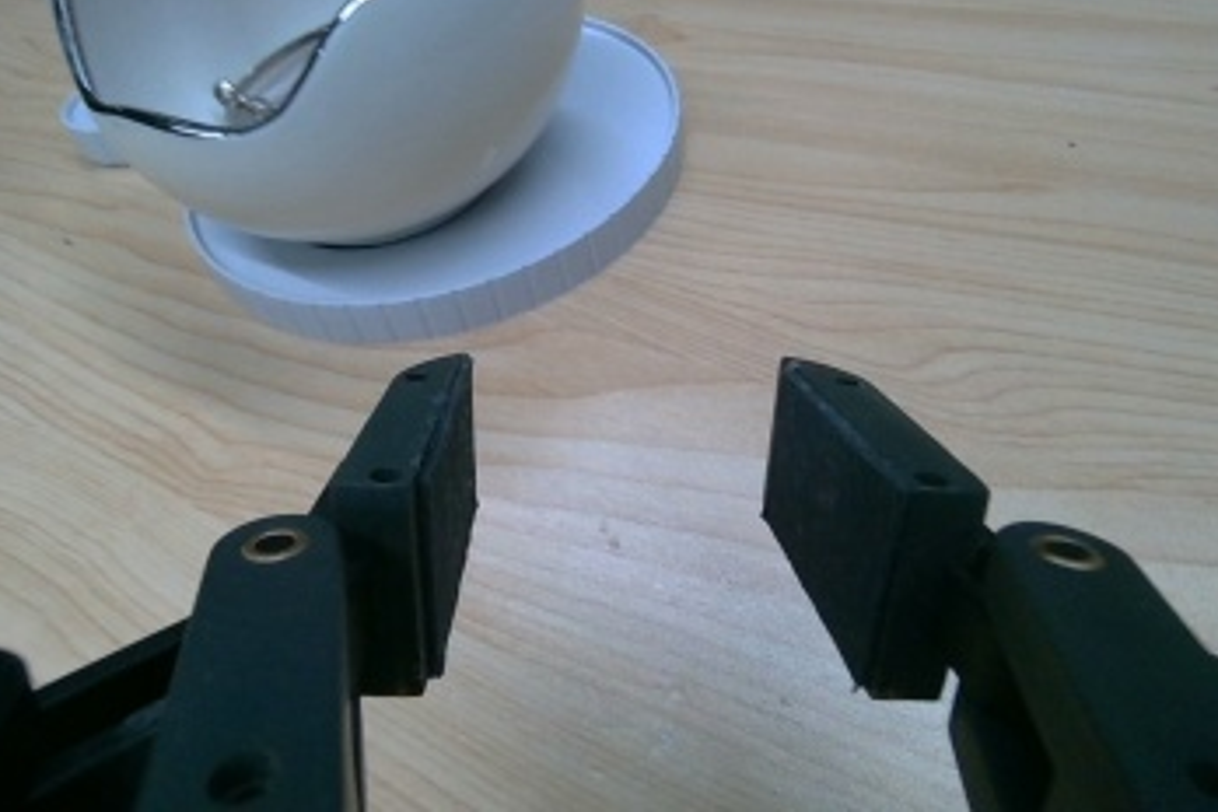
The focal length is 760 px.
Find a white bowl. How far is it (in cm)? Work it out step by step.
Position in the image: (344, 145)
Endpoints: (89, 108), (551, 108)
Size in the image = 551 - 89 = 462 px
Physical size ≈ 11.1 cm
Distance from the camera = focal length × physical size / size in the image = 760 × 11.1 / 462 = 18.3 cm
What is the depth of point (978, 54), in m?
0.263
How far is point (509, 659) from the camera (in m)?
0.154
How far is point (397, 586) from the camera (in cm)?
7.6
